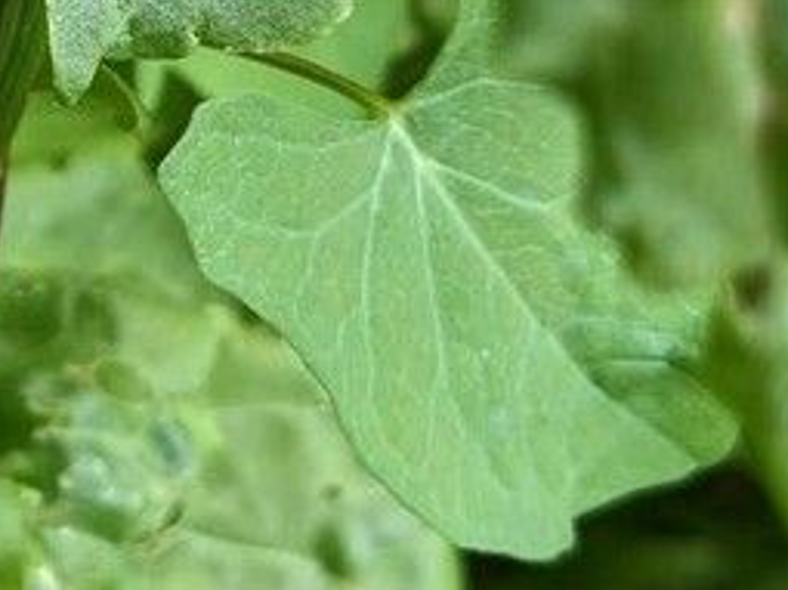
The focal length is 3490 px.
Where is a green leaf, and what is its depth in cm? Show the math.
Position in the image: (452, 291)
Opposite edges: (267, 100), (638, 483)
Span in the image = √((638 − 267)² + (483 − 100)²) = 533 px
Physical span ≈ 5.8 cm
Depth = focal length × physical span / span in the image = 3490 × 5.8 / 533 = 38.0 cm
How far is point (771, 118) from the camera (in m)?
0.24
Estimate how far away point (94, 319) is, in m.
0.43
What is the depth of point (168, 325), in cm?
44.0
